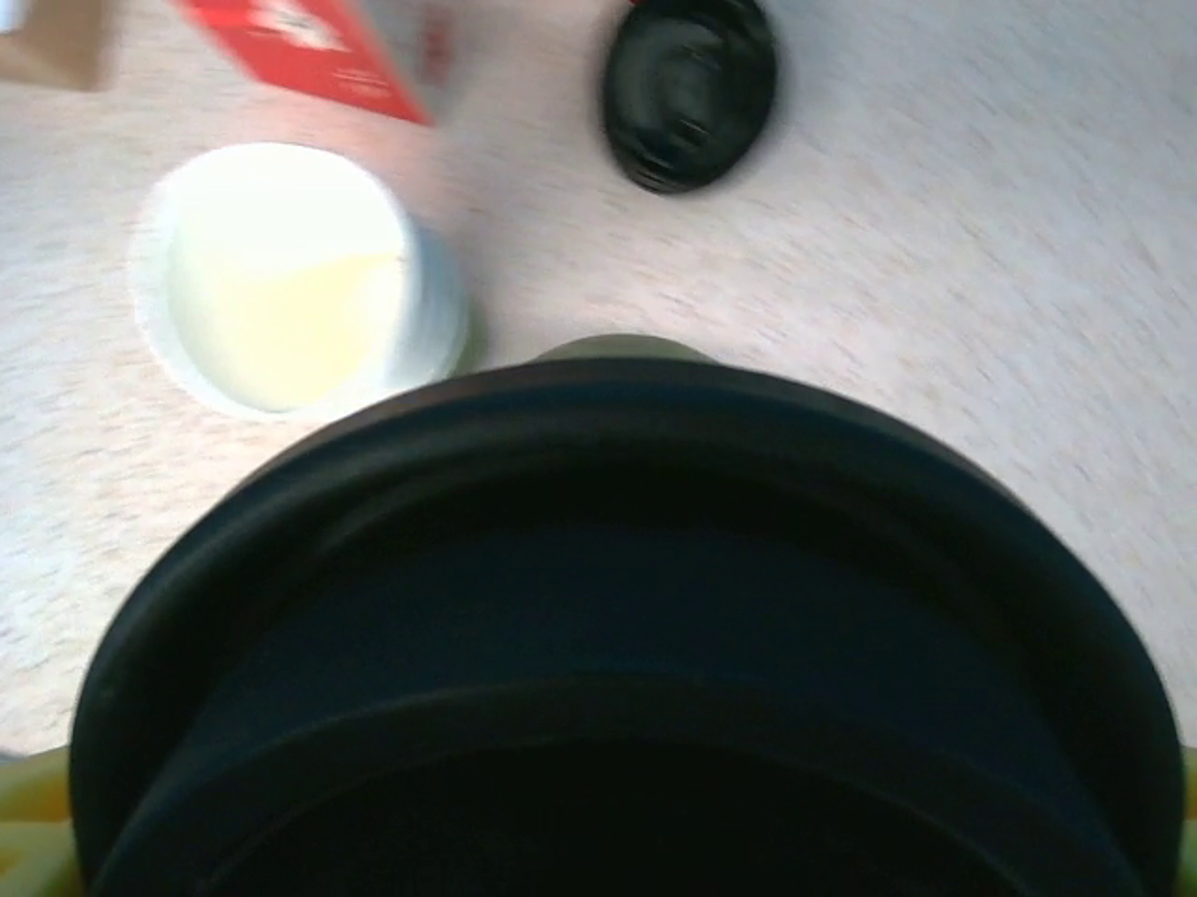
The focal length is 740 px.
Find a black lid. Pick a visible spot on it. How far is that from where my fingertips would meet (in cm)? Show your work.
Where the fingertips would meet: pixel (612, 727), depth: about 9.3 cm
Black lid: pixel (692, 64), depth: about 33.8 cm
Ahead = object depth - fingertip depth = 33.8 - 9.3 = 24.5 cm
Right of the fingertips: about 4.1 cm
Down from the fingertips: about -21.7 cm
Total distance = sqrt(ahead^2 + right^2 + down^2) = sqrt(24.5^2 + 4.1^2 + (-21.7)^2) = 33.0 cm
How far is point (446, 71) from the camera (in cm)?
39.1
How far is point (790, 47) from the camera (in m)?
0.386
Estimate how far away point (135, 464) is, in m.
0.417
